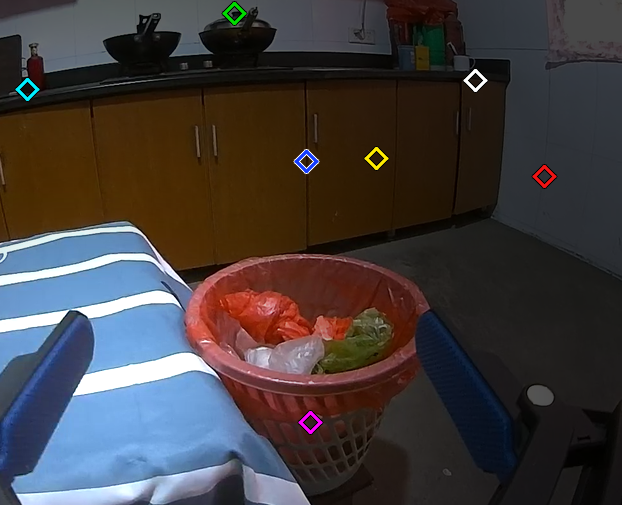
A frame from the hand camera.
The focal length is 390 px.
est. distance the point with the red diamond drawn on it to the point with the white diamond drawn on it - 0.6 metres
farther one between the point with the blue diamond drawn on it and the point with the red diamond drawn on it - the point with the red diamond drawn on it
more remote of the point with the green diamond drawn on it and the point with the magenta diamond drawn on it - the point with the green diamond drawn on it
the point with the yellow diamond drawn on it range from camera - 1.6 metres
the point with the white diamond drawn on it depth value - 1.6 metres
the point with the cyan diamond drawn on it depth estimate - 1.3 metres
